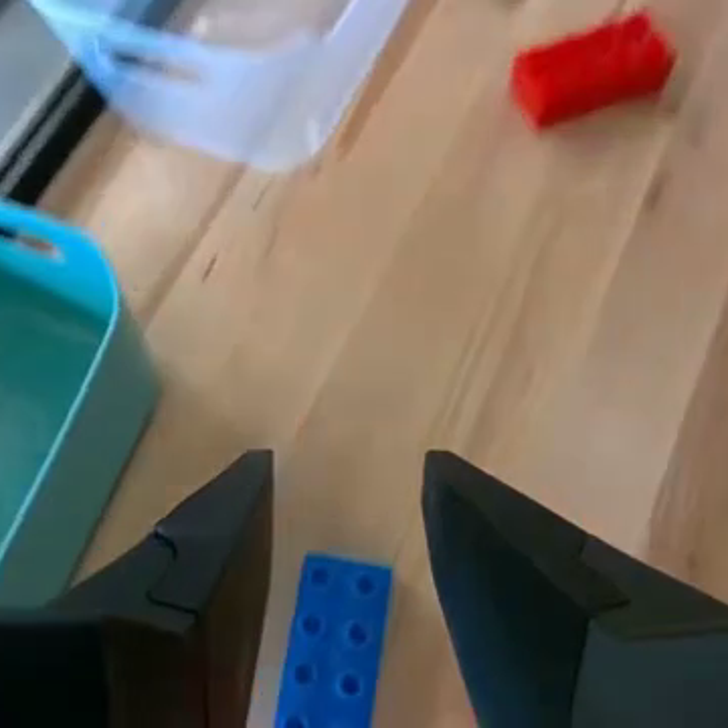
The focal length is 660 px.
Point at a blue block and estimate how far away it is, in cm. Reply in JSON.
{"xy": [342, 605], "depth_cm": 23.6}
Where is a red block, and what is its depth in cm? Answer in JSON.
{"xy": [603, 67], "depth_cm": 29.6}
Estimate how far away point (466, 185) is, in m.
0.307
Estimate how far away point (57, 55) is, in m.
1.557
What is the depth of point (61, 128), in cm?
34.8
